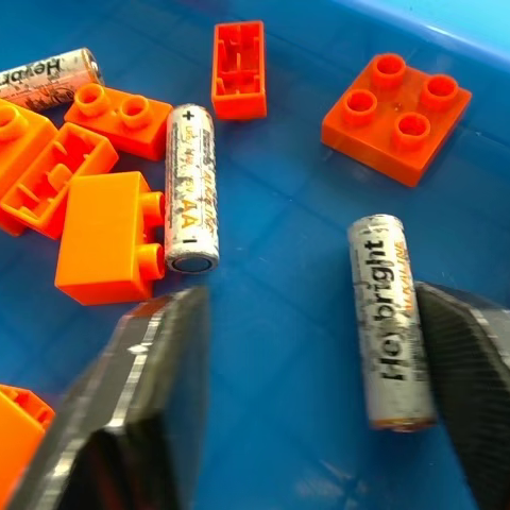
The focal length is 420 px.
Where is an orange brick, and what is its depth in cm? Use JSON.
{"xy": [397, 114], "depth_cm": 11.5}
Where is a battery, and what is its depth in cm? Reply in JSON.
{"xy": [400, 404], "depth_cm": 8.3}
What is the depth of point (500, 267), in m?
0.105
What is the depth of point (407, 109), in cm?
11.6
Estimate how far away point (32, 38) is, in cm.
15.9
